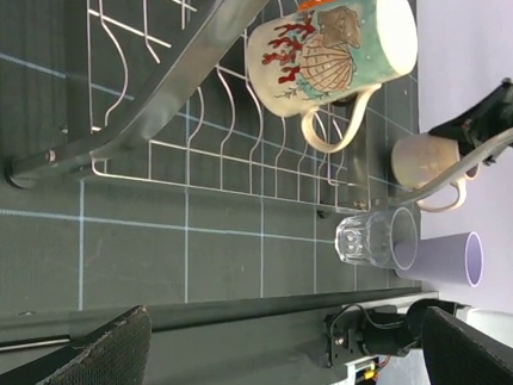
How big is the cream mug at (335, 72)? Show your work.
True size ≈ 15.2 cm
Edges: (262, 102), (416, 40)
Apparent size = √((416 − 262)² + (102 − 40)²) = 166 px
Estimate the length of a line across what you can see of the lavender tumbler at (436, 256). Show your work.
True size ≈ 14.0 cm
Edges: (397, 255), (482, 259)
Apparent size = √((482 − 397)² + (259 − 255)²) = 85 px
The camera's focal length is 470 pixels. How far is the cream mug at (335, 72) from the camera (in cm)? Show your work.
Distance = focal length × true size / apparent size = 470 × 15.2 / 166 = 43.0 cm
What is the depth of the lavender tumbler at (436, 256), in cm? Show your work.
Distance = focal length × true size / apparent size = 470 × 14.0 / 85 = 77.4 cm
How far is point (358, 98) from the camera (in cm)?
44.1
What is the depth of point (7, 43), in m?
0.325
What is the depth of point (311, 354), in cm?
60.2
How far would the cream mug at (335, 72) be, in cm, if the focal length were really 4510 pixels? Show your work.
Distance = focal length × true size / apparent size = 4510 × 15.2 / 166 = 413.0 cm
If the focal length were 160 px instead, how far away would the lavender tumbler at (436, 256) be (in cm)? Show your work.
Distance = focal length × true size / apparent size = 160 × 14.0 / 85 = 26.4 cm
